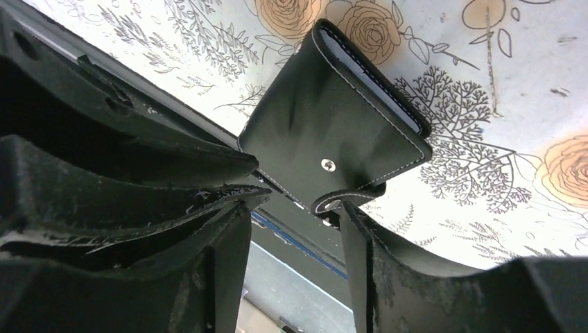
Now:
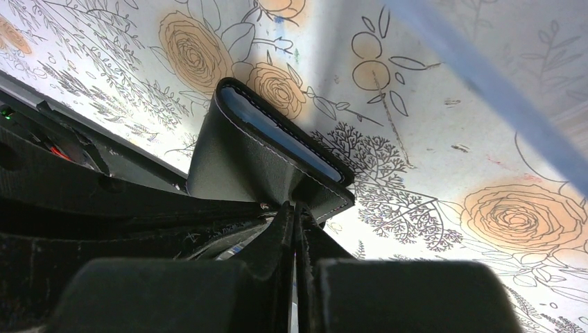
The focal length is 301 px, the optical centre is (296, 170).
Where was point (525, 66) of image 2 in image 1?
out of view
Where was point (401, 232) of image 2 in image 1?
[462, 193]
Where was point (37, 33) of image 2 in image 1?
out of view
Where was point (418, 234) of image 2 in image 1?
[481, 193]
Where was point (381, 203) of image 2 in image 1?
[450, 159]
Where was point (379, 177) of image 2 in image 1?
[457, 128]
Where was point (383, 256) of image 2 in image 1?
[433, 222]
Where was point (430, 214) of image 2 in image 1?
[502, 169]
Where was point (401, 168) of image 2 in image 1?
[485, 118]
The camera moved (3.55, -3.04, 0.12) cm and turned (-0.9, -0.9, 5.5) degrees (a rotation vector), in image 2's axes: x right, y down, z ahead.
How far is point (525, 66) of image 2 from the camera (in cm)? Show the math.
Match in image 1: out of view, so can't triangulate
Depth by eye ≈ 7.6 cm
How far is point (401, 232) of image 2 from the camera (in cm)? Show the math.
Match in image 1: (462, 193)
Lens distortion: small
Without the rotation = (462, 193) rotated by (0.9, 0.9, -5.5) degrees = (469, 172)
Disparity in x = 469 - 401 = 68 px
Pixels from centre = 469 - 296 = 173 px
Depth = (focal length * move right - pixels from centre * move ahead) / disparity = (301 * 3.55 - 173 * 0.12) / 68 = (1068.55 - 20.76) / 68 = 1047.79 / 68 = 15.4 cm
